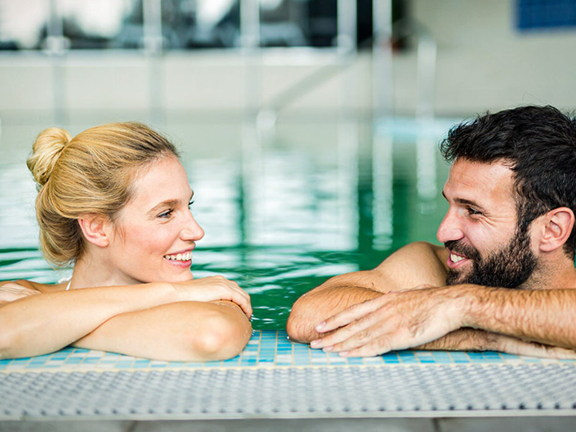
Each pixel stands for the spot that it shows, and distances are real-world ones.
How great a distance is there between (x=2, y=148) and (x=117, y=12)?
7987 millimetres

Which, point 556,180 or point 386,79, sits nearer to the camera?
point 556,180

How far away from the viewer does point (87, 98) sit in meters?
17.6

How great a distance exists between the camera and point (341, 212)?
224 inches

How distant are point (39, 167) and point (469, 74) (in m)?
14.4

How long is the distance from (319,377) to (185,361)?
0.36 metres

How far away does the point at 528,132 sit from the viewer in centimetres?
228

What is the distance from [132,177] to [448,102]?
14.7 meters

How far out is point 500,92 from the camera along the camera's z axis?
50.3 ft

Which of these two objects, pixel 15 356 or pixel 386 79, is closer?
pixel 15 356

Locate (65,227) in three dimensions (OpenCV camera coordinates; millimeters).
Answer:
(-620, 33, 2405)

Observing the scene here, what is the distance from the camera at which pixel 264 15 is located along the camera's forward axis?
18.0 meters

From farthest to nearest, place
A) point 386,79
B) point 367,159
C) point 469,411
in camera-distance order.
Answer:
point 386,79 > point 367,159 > point 469,411

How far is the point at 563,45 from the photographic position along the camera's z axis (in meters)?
13.8

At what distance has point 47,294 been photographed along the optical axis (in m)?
2.23

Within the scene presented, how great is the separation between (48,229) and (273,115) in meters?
14.0

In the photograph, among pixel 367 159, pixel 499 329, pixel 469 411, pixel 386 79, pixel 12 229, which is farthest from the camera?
pixel 386 79

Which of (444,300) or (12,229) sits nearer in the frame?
(444,300)

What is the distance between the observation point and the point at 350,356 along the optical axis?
2.16 meters

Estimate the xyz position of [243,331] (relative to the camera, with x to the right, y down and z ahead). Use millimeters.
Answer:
(-115, 298, 2218)

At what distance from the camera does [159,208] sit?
7.63 ft

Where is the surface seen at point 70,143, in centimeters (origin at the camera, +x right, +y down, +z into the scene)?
(-58, -19, 230)

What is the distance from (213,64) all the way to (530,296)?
1631 centimetres
